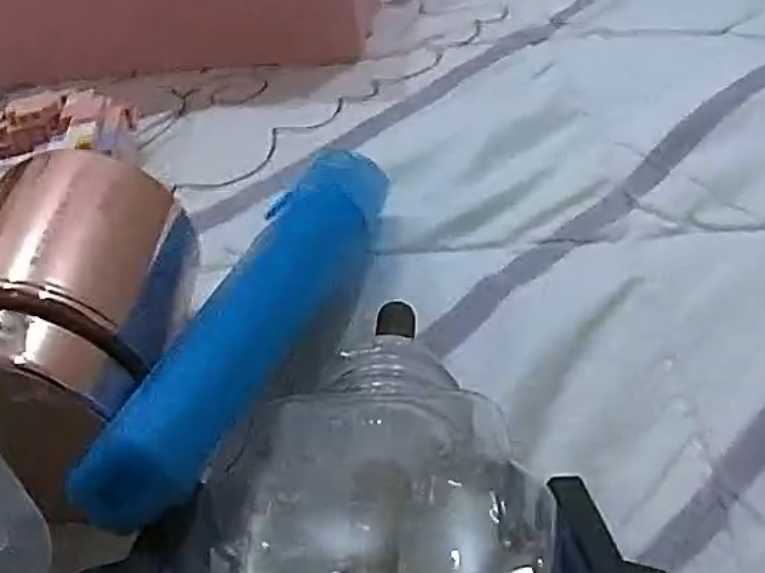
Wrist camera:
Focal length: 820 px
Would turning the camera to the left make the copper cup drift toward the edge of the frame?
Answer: No.
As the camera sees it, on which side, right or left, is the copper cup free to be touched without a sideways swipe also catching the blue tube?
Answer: Left.
